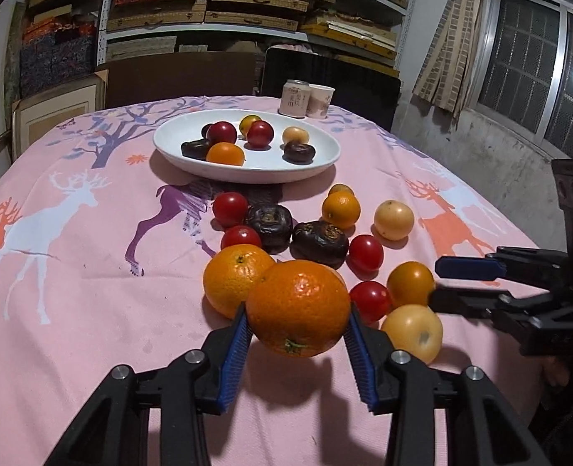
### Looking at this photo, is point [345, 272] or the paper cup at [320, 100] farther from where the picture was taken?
The paper cup at [320, 100].

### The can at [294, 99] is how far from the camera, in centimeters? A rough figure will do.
53 cm.

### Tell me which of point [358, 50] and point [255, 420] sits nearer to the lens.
Point [255, 420].

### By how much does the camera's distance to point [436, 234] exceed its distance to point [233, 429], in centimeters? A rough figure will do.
17 cm.

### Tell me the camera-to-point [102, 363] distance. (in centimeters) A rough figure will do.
10 cm.

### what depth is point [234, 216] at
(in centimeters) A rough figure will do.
21 cm.

